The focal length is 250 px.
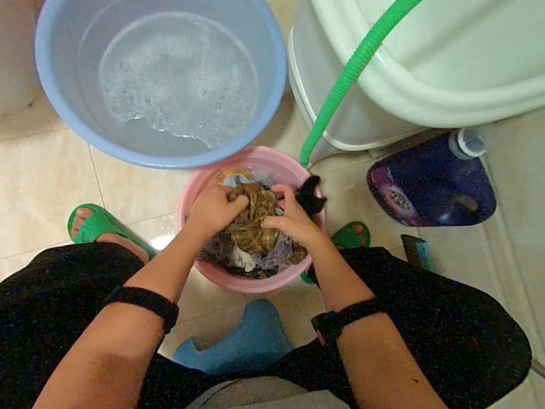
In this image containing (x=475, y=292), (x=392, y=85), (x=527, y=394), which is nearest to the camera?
(x=392, y=85)

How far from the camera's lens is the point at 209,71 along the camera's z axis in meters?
0.674

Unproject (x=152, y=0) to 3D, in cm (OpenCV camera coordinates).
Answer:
(-30.8, -52.4, 63.3)

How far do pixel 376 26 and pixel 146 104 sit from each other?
0.588m

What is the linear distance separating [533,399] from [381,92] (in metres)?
0.800

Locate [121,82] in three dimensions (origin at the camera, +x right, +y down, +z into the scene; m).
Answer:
(-0.386, -0.314, 0.630)

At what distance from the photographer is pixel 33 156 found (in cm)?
64.4

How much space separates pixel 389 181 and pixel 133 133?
67.9cm

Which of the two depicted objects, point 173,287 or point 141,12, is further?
point 141,12

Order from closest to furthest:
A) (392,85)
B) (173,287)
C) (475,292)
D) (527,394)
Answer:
1. (392,85)
2. (173,287)
3. (475,292)
4. (527,394)

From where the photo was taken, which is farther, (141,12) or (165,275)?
(141,12)

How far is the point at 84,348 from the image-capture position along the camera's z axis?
24.8 centimetres

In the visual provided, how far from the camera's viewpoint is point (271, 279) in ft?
2.000

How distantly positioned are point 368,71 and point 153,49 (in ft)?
2.033

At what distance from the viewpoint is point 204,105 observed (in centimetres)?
66.5

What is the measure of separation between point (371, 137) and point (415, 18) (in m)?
0.262

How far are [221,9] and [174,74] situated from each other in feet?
0.701

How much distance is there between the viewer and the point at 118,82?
62.8cm

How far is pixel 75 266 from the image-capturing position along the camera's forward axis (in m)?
0.448

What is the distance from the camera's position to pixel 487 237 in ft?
1.951

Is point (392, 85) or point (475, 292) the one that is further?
point (475, 292)

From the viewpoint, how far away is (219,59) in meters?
0.680

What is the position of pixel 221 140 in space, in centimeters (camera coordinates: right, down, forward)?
(-13.7, -17.3, 66.1)
